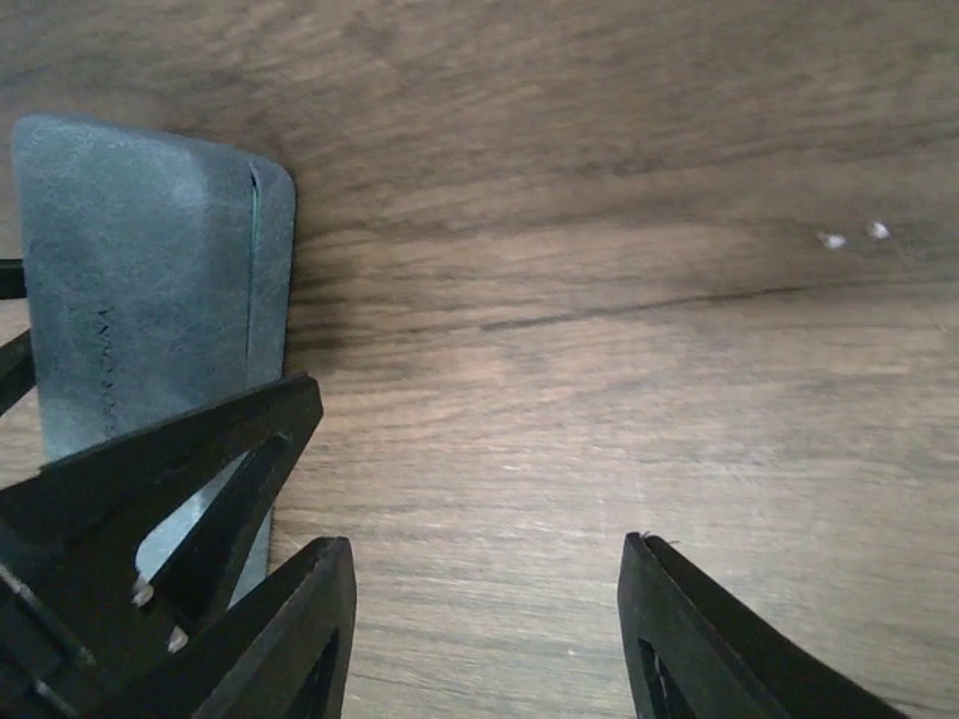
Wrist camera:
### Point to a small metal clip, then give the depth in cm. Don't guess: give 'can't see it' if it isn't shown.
can't see it

